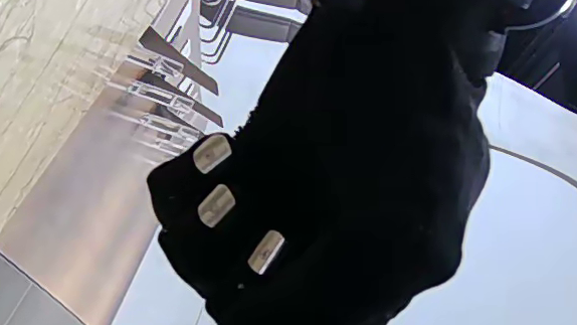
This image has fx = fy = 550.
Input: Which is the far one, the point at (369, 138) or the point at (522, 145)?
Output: point at (522, 145)
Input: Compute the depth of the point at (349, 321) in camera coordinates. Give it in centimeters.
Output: 13.5
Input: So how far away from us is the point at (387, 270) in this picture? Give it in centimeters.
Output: 13.3
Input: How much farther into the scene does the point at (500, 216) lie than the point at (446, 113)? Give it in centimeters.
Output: 88.4
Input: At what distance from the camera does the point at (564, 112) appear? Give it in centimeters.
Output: 141.5
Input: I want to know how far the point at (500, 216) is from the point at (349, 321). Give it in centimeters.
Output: 97.4
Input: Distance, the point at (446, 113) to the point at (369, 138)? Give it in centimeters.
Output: 2.1
